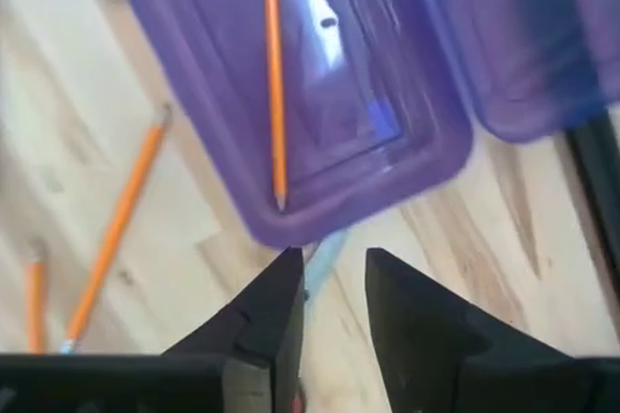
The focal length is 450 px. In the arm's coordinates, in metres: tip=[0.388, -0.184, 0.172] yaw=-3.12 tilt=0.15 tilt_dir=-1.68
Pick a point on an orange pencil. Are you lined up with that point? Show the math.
Orange pencil: at (280, 144)
Going straight down, the gripper lands at: (305, 160)
Offset right in the picture ≈ -0.015 m
Offset up in the picture ≈ 0.010 m
Picture right, in the arm's axes = (cos(yaw), sin(yaw)) = (cos(-3.12), sin(-3.12)) = (-1.000, -0.022)
Picture up, in the arm's axes = (-sin(yaw), cos(yaw)) = (0.022, -1.000)
Move = offset right × picture right + offset up × picture up = -0.015 × (-1.000, -0.022) + 0.010 × (0.022, -1.000) = (0.015, -0.010) m
New position = tip + move = (0.388, -0.184) + (0.015, -0.010) = (0.403, -0.194) m
Length of the move = √(0.015² + (-0.010)²) = 0.018 m
Lined up (within 0.02 m)? 0.018 < 0.02, so yes
